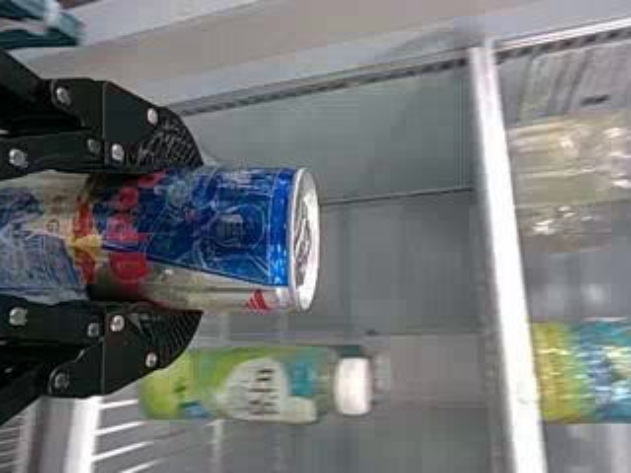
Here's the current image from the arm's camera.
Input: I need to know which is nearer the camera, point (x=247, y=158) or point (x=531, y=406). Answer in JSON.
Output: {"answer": "point (x=531, y=406)"}
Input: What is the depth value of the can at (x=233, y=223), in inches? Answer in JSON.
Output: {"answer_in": 5.6}
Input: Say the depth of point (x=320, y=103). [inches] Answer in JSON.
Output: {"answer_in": 14.6}
